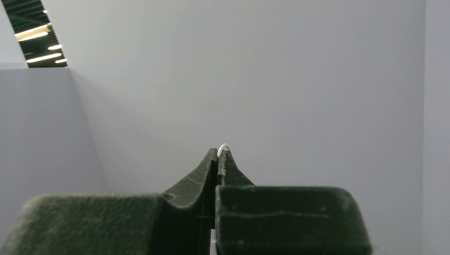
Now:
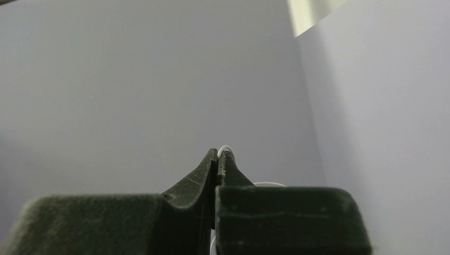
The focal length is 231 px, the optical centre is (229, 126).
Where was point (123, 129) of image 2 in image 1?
[195, 86]
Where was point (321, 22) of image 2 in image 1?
out of view
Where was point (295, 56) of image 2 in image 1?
[419, 10]
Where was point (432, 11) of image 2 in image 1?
out of view
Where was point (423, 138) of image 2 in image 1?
out of view
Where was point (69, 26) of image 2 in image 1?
out of view
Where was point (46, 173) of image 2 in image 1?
[124, 120]
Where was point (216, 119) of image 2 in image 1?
[296, 85]
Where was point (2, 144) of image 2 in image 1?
[93, 88]
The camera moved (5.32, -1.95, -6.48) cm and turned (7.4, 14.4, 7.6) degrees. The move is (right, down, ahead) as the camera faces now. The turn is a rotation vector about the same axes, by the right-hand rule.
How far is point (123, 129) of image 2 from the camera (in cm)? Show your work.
Same point in image 1: (195, 86)
Lens distortion: small
Without the rotation = (195, 86) rotated by (-7.4, -14.4, -7.6) degrees = (130, 124)
Disparity in x = 130 - 123 = 7 px, too small to triangulate
Estimated depth ≈ 78.0 cm
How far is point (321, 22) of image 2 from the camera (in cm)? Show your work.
Same point in image 1: out of view, so can't triangulate
Estimated depth ≈ 59.5 cm
